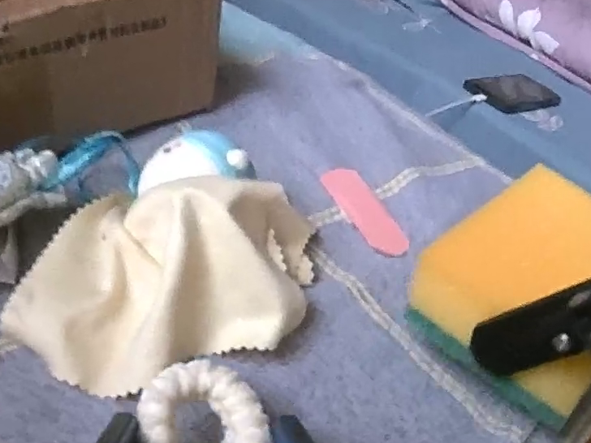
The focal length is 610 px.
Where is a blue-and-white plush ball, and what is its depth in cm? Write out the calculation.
Pixel: (199, 153)
Edges: (143, 167), (243, 150)
Apparent size = √((243 − 143)² + (167 − 150)²) = 101 px
Actual size ≈ 4.0 cm
Distance from the camera = focal length × actual size ÷ apparent size = 610 × 4.0 ÷ 101 = 24.2 cm
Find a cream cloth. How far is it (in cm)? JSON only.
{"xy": [167, 277], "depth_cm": 19.5}
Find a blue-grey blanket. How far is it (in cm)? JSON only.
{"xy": [337, 121], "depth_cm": 34.0}
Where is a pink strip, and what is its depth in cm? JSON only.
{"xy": [364, 223], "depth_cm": 26.9}
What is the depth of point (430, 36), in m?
0.816
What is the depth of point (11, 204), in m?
0.223
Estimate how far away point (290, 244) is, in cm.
24.6
